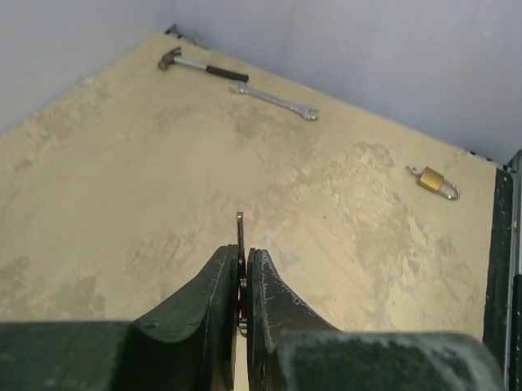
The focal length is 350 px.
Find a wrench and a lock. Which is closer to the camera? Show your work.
Wrench: pixel (307, 110), depth ≈ 62.3 cm
Lock: pixel (431, 181), depth ≈ 54.7 cm
Compare the depths: 54.7 < 62.3
Closer: lock
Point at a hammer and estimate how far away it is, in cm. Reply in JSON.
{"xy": [172, 57], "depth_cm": 66.5}
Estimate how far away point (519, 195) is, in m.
0.566
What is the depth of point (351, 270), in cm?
44.8
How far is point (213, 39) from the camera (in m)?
0.760
